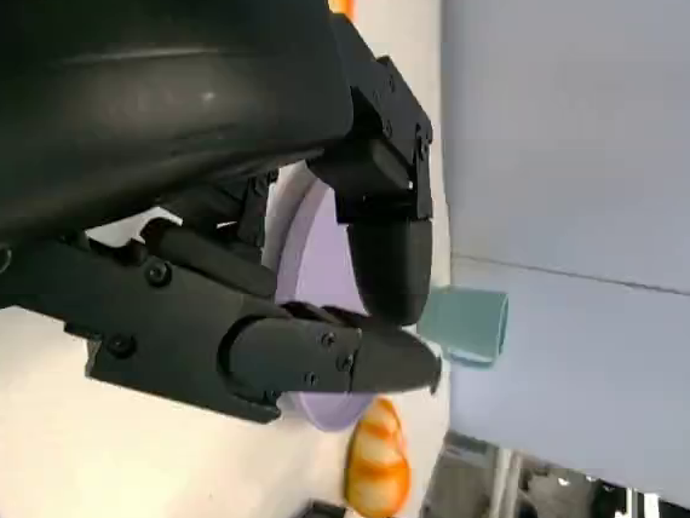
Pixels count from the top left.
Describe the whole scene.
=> A black gripper reaches over a white surface, partly covering a purple plate. A green cup and an orange-and-white item that looks like a bread roll are nearby. A plain bluish-grey panel fills much of the right side, with a cluttered background showing below it.
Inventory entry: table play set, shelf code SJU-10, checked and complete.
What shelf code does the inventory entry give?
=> SJU-10
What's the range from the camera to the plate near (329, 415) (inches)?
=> 13.5 inches
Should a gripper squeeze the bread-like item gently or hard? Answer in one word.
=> Gently
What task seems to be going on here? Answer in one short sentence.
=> A robot gripper seems to be reaching over a table to handle objects on it.
